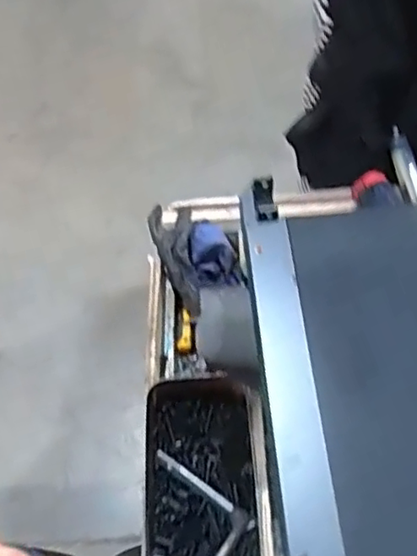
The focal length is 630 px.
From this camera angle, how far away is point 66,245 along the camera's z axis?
1.815m

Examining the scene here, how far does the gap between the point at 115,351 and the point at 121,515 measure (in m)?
0.383

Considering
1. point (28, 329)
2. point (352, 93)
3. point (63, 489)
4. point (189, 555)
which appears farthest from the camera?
point (28, 329)

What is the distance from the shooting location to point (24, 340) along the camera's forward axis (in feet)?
5.463

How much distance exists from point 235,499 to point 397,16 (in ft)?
2.077

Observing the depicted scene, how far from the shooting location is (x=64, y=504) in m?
1.359

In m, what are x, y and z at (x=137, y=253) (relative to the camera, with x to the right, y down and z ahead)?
(-0.192, -0.068, 1.724)

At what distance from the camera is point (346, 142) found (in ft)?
3.236

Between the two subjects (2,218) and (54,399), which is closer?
(54,399)

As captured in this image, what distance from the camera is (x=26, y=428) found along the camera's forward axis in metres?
1.459

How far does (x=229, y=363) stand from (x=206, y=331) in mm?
37

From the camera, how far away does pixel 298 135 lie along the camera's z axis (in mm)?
1031

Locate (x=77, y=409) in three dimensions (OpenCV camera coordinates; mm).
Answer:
(-300, 300, 1477)

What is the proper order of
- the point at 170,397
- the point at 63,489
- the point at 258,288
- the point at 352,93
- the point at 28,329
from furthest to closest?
the point at 28,329 → the point at 63,489 → the point at 352,93 → the point at 170,397 → the point at 258,288

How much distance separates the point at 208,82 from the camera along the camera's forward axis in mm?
2051

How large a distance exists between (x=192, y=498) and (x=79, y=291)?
105.3cm

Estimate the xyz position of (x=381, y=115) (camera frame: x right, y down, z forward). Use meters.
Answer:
(0.258, -0.242, 0.927)

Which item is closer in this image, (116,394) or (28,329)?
(116,394)

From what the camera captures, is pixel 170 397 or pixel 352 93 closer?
pixel 170 397

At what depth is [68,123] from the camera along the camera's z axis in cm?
198.2

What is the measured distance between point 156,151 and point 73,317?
1.788ft

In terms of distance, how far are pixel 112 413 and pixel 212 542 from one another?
2.534 ft

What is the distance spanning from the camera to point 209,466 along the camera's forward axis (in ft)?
2.551
